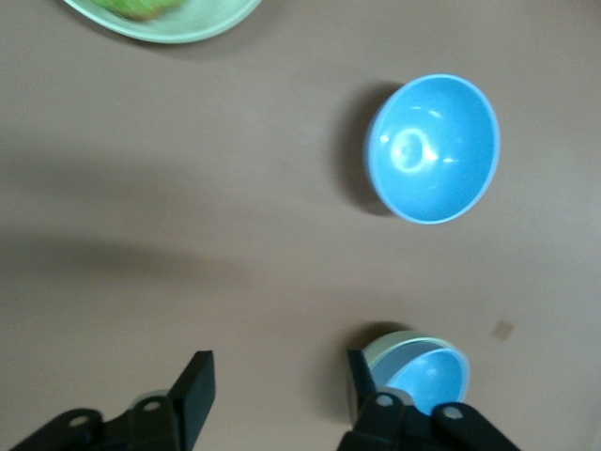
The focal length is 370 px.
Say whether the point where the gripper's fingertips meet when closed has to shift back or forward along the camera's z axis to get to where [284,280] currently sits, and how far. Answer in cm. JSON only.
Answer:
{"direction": "forward", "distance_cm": 21.3}

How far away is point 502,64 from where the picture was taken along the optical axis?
39.3cm

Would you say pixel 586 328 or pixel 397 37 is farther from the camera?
pixel 586 328

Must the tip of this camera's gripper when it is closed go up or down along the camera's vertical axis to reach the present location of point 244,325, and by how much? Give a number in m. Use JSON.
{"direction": "down", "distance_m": 0.037}

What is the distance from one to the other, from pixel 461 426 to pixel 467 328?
403mm

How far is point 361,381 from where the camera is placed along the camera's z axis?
0.13 meters

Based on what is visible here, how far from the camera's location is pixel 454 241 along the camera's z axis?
0.43 m

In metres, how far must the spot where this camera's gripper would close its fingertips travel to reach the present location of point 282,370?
0.25

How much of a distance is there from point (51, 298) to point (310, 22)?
1.113ft

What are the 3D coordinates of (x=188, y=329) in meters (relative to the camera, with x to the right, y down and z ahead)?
(-0.114, 0.099, 0.360)

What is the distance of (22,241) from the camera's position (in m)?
0.30

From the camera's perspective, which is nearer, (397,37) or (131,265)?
(131,265)

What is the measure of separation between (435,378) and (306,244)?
0.684ft

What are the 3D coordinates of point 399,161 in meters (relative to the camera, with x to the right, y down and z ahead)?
(0.099, -0.071, 0.375)

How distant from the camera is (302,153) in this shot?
35.4cm

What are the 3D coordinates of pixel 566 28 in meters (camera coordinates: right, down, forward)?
(0.295, -0.225, 0.405)

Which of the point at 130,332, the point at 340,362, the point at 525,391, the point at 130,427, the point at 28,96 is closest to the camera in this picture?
the point at 130,427

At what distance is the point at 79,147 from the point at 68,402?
23.9cm

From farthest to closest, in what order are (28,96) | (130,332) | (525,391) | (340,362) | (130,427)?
(525,391)
(340,362)
(130,332)
(28,96)
(130,427)

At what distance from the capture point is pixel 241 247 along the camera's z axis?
14.06 inches

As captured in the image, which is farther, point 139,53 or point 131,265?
point 131,265

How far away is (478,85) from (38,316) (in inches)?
19.23

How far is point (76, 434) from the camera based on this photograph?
0.10m

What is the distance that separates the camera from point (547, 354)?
1.682 ft

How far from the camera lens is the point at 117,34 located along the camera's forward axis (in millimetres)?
291

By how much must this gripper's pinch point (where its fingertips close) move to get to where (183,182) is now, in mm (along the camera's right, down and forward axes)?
(-98, -105, 165)

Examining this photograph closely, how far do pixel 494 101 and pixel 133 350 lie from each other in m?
0.46
